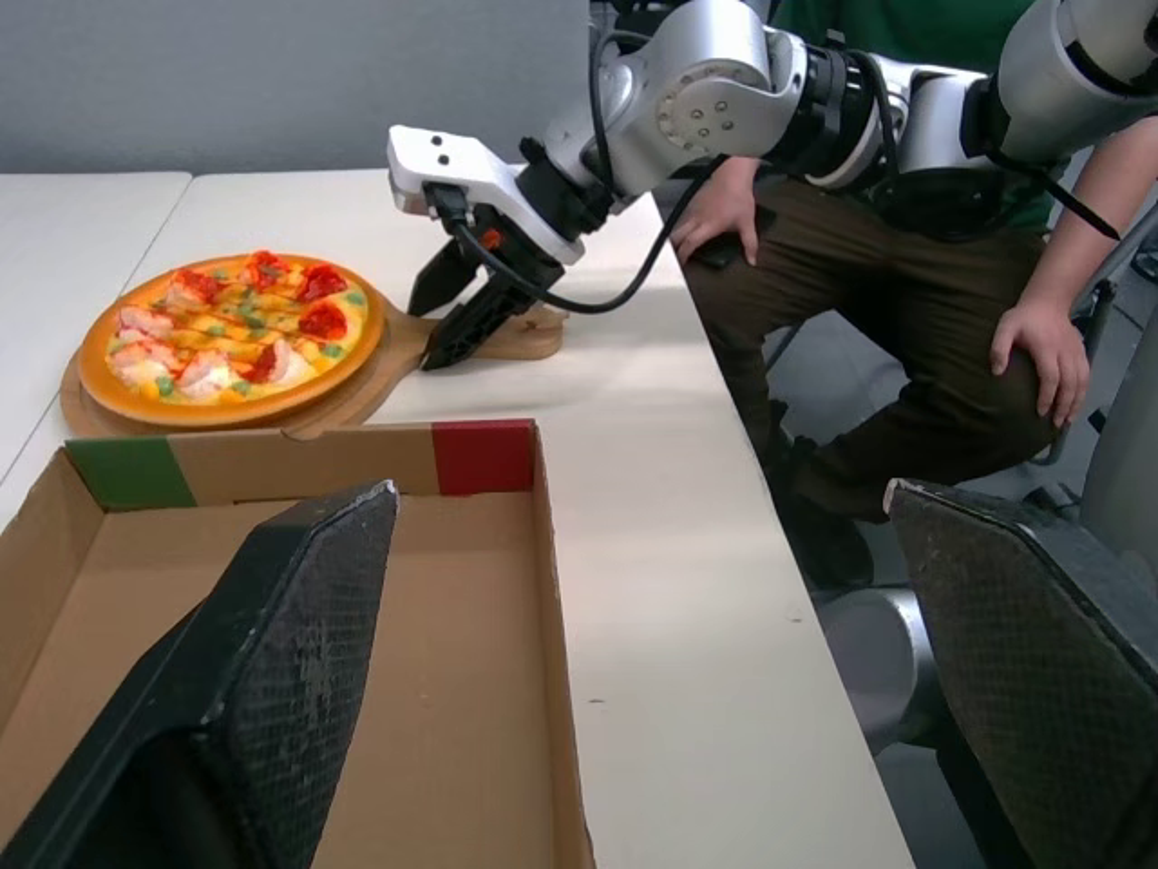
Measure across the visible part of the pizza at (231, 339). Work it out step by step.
Real size ~ 16.3 cm
Endpoints: (83, 353), (382, 325)
Size in the image = sqrt((382 - 83)**2 + (353 - 325)**2) = 300 px
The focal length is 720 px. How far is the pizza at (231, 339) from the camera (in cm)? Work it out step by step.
Depth = focal length * real size / size in the image = 720 * 16.3 / 300 = 39.1 cm
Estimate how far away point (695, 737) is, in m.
0.275
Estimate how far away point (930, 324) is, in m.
0.894
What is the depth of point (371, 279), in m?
0.501
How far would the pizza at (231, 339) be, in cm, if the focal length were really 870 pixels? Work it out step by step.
Depth = focal length * real size / size in the image = 870 * 16.3 / 300 = 47.3 cm
